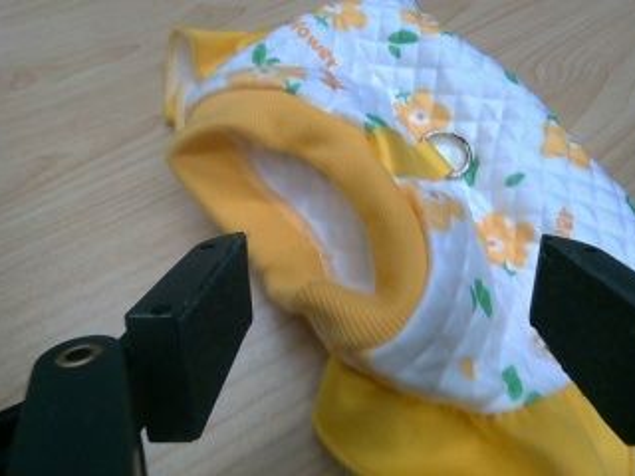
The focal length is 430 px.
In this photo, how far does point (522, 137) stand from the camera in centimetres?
17.6

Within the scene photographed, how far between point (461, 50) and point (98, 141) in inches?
6.83

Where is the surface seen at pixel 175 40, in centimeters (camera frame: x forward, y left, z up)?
(22.8, 7.3, 10.3)

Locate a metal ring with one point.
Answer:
[447,151]

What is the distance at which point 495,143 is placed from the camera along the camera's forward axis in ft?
0.586

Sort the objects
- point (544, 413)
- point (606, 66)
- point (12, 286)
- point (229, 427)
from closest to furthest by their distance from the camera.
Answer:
point (544, 413), point (229, 427), point (12, 286), point (606, 66)

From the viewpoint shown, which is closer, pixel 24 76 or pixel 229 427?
pixel 229 427

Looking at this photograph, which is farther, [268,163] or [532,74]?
[532,74]

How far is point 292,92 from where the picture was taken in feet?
0.520

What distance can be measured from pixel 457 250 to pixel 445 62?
0.357ft

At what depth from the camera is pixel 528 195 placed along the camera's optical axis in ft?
0.538

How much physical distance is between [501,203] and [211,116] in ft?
0.382

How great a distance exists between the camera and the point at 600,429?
0.120 meters

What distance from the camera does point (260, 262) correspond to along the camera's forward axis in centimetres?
15.2

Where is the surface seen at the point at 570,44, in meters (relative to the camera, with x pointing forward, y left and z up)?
(0.257, -0.160, 0.122)

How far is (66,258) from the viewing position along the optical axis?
17.2cm

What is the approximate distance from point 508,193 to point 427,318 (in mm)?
80

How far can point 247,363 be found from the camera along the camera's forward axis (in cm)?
15.3
